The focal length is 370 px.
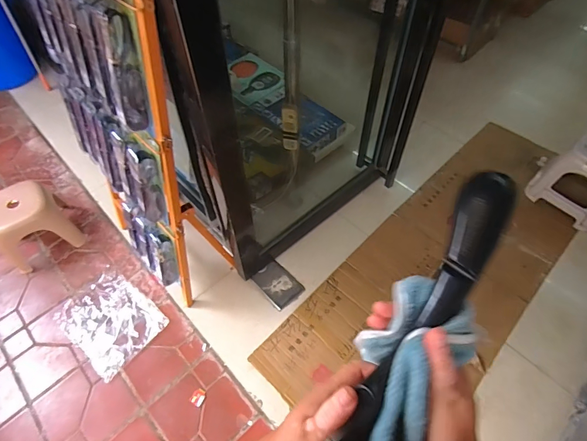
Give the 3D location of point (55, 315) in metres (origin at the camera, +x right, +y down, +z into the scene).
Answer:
(-0.946, 0.379, 1.442)

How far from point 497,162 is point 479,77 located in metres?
0.79

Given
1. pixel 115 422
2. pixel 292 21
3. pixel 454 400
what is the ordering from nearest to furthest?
pixel 454 400 → pixel 292 21 → pixel 115 422

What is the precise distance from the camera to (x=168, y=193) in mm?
957

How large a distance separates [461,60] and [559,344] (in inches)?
63.19

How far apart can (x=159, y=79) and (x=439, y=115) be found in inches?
64.74

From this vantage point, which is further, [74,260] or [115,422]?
[74,260]

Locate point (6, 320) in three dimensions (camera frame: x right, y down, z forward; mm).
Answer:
(-1128, 394, 1425)

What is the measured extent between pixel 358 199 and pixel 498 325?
0.71 metres

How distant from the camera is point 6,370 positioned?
1.32 metres

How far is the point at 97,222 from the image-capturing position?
1.67m

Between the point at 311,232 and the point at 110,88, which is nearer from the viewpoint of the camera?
the point at 110,88

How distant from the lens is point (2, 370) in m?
1.32

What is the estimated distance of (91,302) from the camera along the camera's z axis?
1475 mm

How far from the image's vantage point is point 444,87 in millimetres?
2122

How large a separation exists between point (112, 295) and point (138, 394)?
1.370 ft

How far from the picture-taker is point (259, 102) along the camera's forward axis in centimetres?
178.4

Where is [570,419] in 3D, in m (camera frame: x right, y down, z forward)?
(0.827, 0.594, 1.080)

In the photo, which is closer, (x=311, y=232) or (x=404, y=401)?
(x=404, y=401)

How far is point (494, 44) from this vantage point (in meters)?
2.27

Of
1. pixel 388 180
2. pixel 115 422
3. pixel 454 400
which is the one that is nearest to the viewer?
pixel 454 400

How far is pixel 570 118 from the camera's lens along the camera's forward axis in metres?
2.12

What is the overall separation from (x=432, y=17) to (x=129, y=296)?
145.4cm
